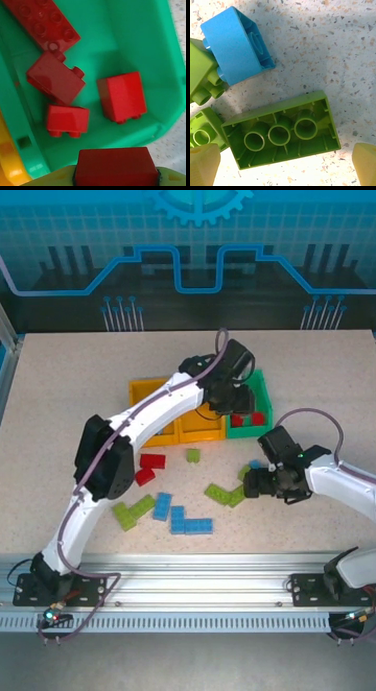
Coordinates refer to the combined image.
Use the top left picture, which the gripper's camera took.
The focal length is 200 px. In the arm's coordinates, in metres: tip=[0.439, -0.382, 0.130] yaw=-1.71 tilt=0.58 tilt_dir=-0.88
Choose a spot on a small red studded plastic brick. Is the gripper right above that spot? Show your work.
Small red studded plastic brick: pixel (115, 184)
Where the gripper would land: (117, 178)
Offset right in the image ≈ -0.009 m
Offset up in the image ≈ 0.006 m (measured in the arm's xy plane; from this camera angle, the point appears below the landing spot)
Image right, in the arm's axes = (cos(yaw), sin(yaw)) = (cos(-1.71), sin(-1.71)) = (-0.139, -0.990)
Image up, in the arm's axes = (-sin(yaw), cos(yaw)) = (0.990, -0.139)
Move = offset right × image right + offset up × image up = -0.009 × (-0.139, -0.990) + 0.006 × (0.990, -0.139) = (0.007, 0.008) m
Target = tip + move = (0.439, -0.382) + (0.007, 0.008) = (0.446, -0.374) m
Distance to move = √(0.007² + 0.008²) = 0.011 m
Lined up (within 0.02 m)? 0.011 < 0.02, so yes
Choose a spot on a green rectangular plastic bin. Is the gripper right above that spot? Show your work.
Green rectangular plastic bin: pixel (176, 73)
Where the gripper would land: (117, 178)
Offset right in the image ≈ 0.059 m
Offset up in the image ≈ 0.053 m
Image right, in the arm's axes = (cos(yaw), sin(yaw)) = (cos(-1.71), sin(-1.71)) = (-0.139, -0.990)
Image up, in the arm's axes = (-sin(yaw), cos(yaw)) = (0.990, -0.139)
Move = offset right × image right + offset up × image up = 0.059 × (-0.139, -0.990) + 0.053 × (0.990, -0.139) = (0.044, -0.066) m
Target = tip + move = (0.439, -0.382) + (0.044, -0.066) = (0.483, -0.448) m
Distance to move = √(0.044² + (-0.066)²) = 0.079 m
Lined up (within 0.02 m)? 0.079 ≥ 0.02, so no
